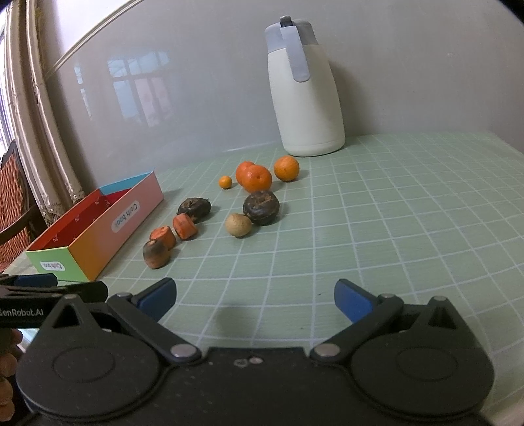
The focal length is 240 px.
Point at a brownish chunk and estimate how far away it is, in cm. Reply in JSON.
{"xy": [156, 253], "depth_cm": 24.2}
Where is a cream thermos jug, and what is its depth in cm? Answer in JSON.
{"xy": [302, 91], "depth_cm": 36.5}
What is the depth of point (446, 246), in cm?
16.2
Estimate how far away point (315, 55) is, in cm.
33.6
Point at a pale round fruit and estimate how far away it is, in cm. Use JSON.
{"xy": [238, 224], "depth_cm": 24.9}
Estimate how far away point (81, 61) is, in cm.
50.3
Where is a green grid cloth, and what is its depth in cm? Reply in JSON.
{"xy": [393, 213], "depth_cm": 22.5}
